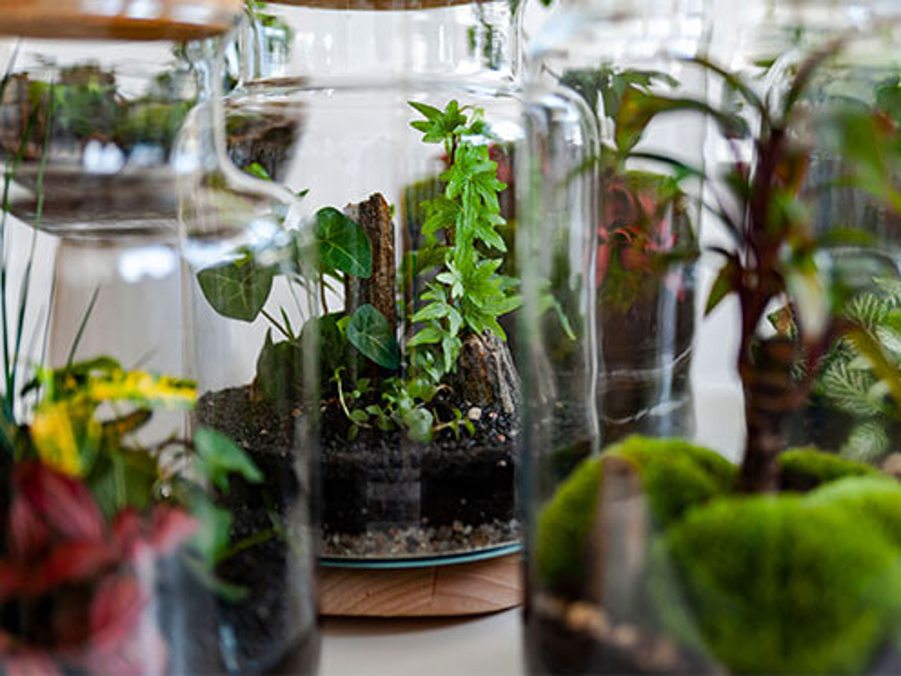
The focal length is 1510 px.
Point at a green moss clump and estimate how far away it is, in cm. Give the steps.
Position in the image: (662, 486)
Opposite edges: (536, 549), (712, 451)
Span in the image = sqrt((712 - 536)^2 + (549 - 451)^2) = 201 px
Real span: about 8.1 cm
Distance = focal length * real span / span in the image = 1510 * 8.1 / 201 = 60.9 cm
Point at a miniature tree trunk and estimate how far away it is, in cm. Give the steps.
Position in the image: (380, 271)
Opposite edges: (371, 377), (376, 193)
Span in the image = sqrt((376 - 371)^2 + (377 - 193)^2) = 184 px
Real span: about 9.2 cm
Distance = focal length * real span / span in the image = 1510 * 9.2 / 184 = 75.5 cm
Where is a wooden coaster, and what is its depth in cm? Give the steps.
Position in the image: (424, 589)
Opposite edges: (320, 596), (522, 584)
Span in the image = sqrt((522 - 320)^2 + (596 - 584)^2) = 202 px
Real span: about 9.8 cm
Distance = focal length * real span / span in the image = 1510 * 9.8 / 202 = 73.3 cm
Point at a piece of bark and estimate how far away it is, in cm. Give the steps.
Position in the image: (618, 542)
Opposite edges: (614, 618), (622, 458)
Span in the image = sqrt((622 - 614)^2 + (618 - 458)^2) = 160 px
Real span: about 6.2 cm
Distance = focal length * real span / span in the image = 1510 * 6.2 / 160 = 58.5 cm
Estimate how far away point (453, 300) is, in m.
0.761
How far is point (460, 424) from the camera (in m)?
0.747
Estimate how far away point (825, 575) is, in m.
0.549
